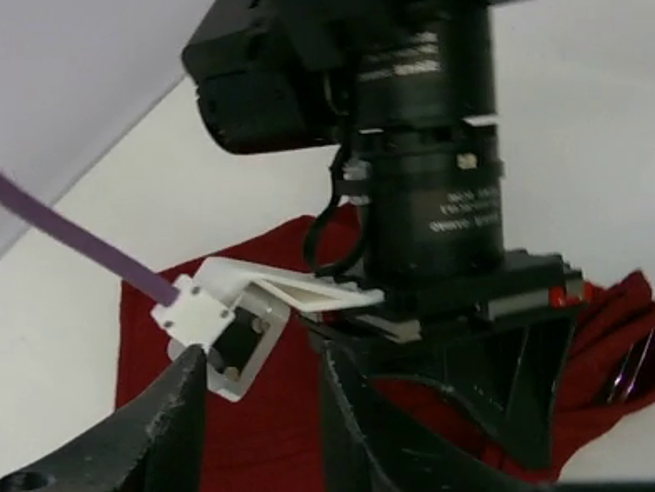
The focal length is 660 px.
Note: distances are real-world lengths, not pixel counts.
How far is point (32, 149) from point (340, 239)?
30.7cm

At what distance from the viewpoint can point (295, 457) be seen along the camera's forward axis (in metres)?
0.352

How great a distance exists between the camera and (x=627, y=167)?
405 millimetres

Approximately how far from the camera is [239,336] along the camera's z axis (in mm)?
226

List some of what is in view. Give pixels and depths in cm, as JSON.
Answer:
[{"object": "white connector", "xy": [224, 307], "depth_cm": 22.2}]

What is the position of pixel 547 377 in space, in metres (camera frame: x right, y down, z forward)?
(0.094, 0.057, 0.289)

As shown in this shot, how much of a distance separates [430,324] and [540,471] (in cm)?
11.5

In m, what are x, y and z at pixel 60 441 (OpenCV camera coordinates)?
(-0.178, 0.130, 0.415)

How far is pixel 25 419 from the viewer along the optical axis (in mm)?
436

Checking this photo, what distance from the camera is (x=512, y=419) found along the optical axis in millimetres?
285

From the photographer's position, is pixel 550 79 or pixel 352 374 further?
pixel 550 79

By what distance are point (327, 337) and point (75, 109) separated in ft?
1.381

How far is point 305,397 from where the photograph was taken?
1.232 feet

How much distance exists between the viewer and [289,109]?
0.886 feet

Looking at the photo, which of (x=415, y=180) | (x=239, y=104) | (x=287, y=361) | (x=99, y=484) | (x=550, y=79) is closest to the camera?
(x=99, y=484)

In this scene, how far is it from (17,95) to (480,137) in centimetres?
43.9

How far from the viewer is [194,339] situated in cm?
22.2
